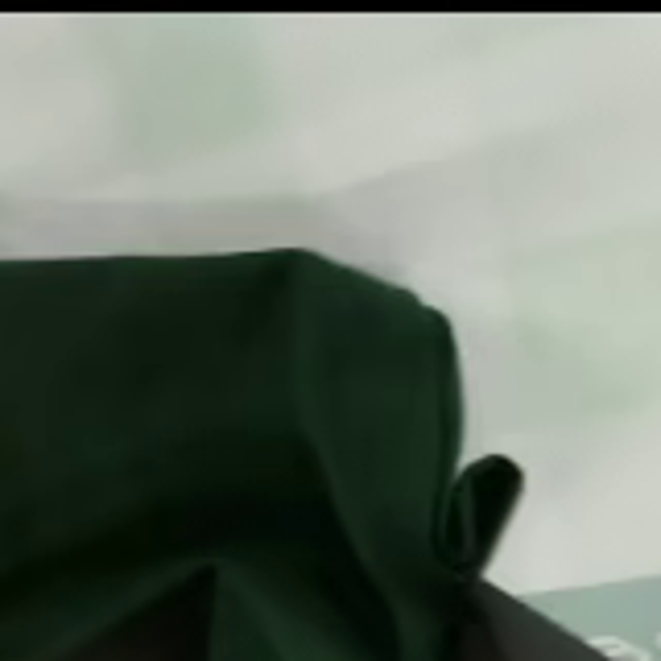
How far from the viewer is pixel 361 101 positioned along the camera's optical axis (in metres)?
0.222

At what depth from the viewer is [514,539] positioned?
0.235 metres

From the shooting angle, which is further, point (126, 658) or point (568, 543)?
point (568, 543)

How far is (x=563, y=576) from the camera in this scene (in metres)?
0.233

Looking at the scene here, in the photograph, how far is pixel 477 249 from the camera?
0.223m

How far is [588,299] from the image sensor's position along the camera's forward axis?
217 millimetres

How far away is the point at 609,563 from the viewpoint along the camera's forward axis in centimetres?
22.9

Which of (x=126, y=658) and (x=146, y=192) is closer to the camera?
(x=126, y=658)

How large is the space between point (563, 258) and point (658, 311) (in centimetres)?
2.4

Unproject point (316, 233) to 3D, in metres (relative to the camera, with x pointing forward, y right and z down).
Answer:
(0.232, -0.004, -0.023)

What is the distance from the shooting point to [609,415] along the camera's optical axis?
0.222m

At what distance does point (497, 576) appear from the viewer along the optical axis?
23.9 cm

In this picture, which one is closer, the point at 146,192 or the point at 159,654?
the point at 159,654

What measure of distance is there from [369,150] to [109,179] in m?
0.068

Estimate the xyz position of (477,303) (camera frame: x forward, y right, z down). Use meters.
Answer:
(0.227, 0.035, -0.006)

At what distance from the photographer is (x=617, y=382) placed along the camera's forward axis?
0.220m

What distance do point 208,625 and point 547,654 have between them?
0.067 metres

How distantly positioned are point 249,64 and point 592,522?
13.7 cm

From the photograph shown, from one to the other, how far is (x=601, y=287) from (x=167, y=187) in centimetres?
10.8

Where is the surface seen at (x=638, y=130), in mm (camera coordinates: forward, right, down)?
(207, 66, -42)

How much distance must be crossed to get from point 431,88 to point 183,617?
12.8 cm
